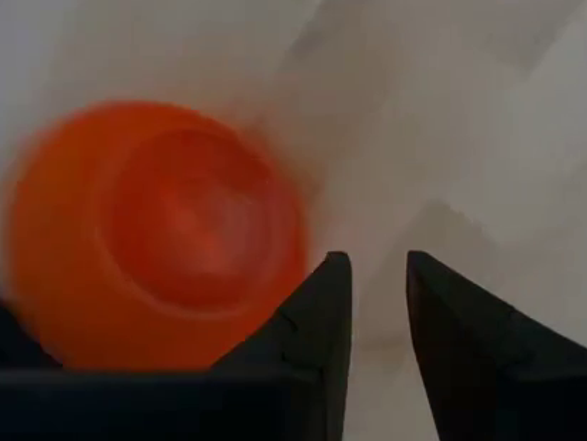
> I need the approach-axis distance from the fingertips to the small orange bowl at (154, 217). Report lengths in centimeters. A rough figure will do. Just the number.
11
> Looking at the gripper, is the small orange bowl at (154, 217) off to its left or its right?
left
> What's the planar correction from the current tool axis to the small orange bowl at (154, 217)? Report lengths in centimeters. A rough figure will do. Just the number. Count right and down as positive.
[-10, 3]
